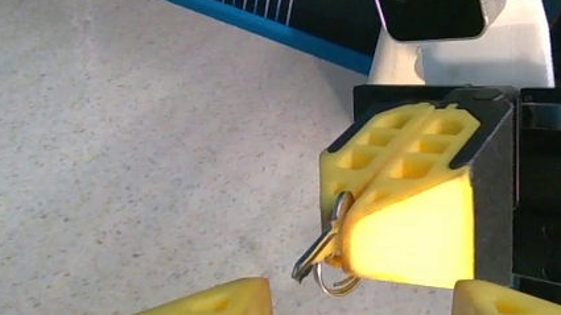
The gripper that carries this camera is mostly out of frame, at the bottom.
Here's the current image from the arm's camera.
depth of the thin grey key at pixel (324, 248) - 132 mm.
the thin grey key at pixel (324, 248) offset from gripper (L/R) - Left: 10 mm.
